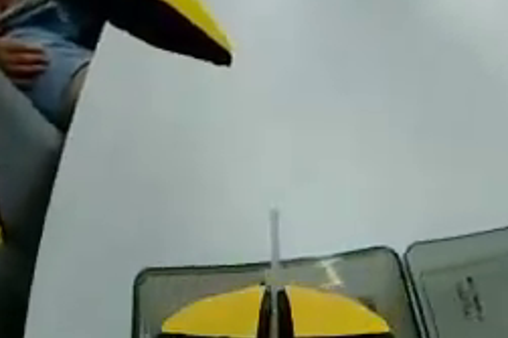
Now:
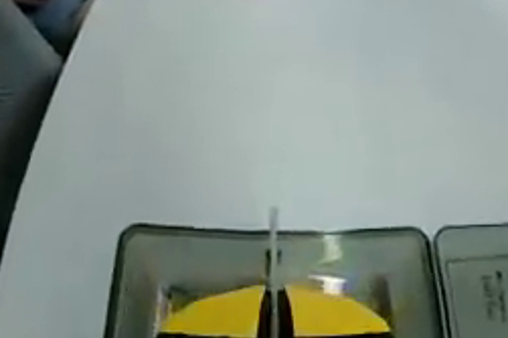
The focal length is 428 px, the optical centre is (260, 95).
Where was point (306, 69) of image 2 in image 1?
[282, 124]
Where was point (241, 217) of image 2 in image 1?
[238, 259]
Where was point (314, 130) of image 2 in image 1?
[294, 177]
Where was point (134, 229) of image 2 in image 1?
[146, 273]
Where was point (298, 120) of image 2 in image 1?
[279, 170]
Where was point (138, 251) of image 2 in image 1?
[151, 293]
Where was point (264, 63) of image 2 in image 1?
[244, 123]
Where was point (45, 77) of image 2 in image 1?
[48, 152]
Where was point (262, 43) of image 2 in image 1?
[240, 105]
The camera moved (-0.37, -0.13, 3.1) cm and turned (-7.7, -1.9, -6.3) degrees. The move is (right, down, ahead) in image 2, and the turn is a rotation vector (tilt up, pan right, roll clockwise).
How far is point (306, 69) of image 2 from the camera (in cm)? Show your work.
Same point in image 1: (282, 124)
Lens distortion: small
Without the rotation = (282, 124) rotated by (7.7, 1.9, 6.3) degrees = (296, 70)
Parallax in x = 296 - 306 = -10 px
Pixels from centre = 296 - 260 = 36 px
Depth = (focal length * move right - pixels from centre * move ahead) / parallax = (428 * (-0.37) - 36 * 3.1) / (-10) = (-158.36 - 111.6) / (-10) = -269.96 / (-10) = 27.0 cm
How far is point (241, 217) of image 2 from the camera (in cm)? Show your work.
Same point in image 1: (238, 259)
Lens distortion: too large to triangulate
Depth: about 20.2 cm
